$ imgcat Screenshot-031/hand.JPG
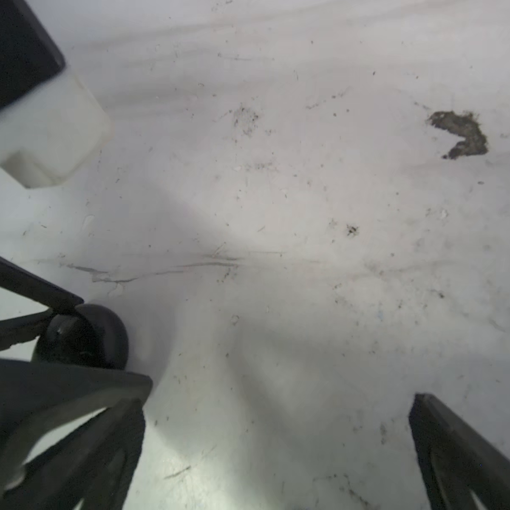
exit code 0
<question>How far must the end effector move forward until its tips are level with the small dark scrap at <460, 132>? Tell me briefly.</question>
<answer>Roughly 10 cm.</answer>
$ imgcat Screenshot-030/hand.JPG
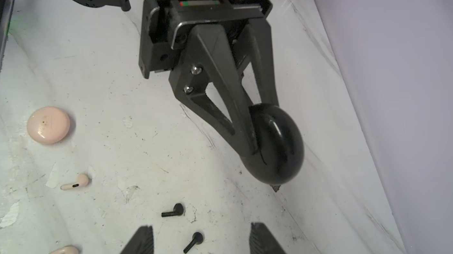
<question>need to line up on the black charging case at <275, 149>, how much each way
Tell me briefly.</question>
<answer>Just 4 cm to the right and 2 cm up.</answer>
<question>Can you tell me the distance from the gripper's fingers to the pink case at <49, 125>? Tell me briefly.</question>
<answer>29 cm from the fingertips.</answer>
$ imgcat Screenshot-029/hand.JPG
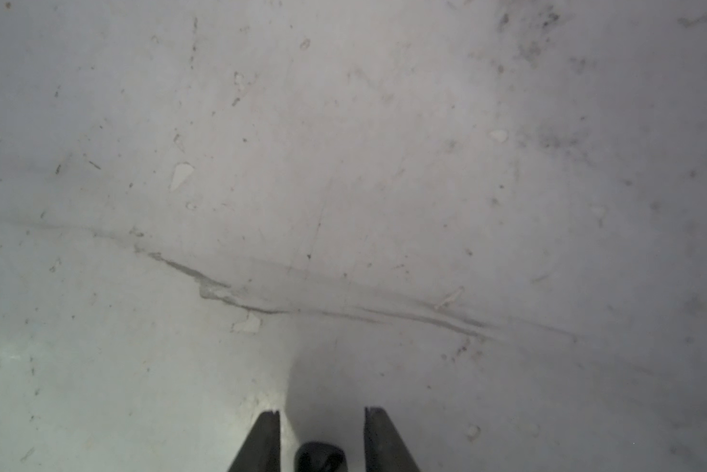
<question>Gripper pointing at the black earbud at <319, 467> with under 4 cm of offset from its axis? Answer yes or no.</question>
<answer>Yes</answer>
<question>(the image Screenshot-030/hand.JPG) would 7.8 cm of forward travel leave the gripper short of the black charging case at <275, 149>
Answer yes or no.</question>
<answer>No</answer>
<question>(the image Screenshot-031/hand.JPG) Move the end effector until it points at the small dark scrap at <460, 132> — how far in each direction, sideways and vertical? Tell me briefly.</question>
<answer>I'd say 10 cm to the right and 7 cm up.</answer>
